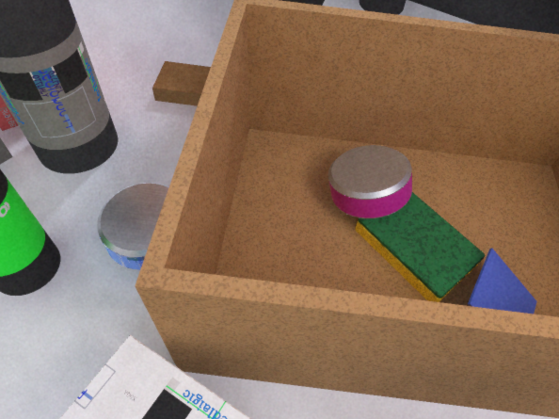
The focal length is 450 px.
Verify: the box located at [180, 83] has smaller depth from the camera than the sponge located at [422, 248]. No
Along the viewing direction, how far away is the can located at [371, 182] (centimeters)? 43.4 centimeters
Find the depth of the point at [502, 290]. Use centimeters. 40.9 centimeters
For this image, determine the depth of the point at [231, 102]. Use centimeters. 39.7 centimeters
